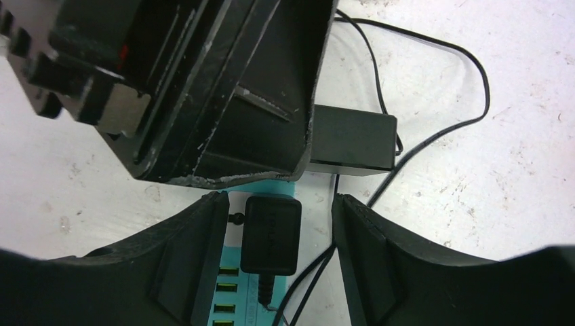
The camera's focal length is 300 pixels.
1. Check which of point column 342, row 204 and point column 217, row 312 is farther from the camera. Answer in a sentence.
Of point column 342, row 204 and point column 217, row 312, the one with the larger depth is point column 217, row 312.
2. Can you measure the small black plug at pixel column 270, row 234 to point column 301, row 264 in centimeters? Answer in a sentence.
As the crow flies, the small black plug at pixel column 270, row 234 to point column 301, row 264 is 8.9 cm.
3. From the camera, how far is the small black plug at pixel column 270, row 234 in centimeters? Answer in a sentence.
The camera sees the small black plug at pixel column 270, row 234 at a depth of 13.6 cm.
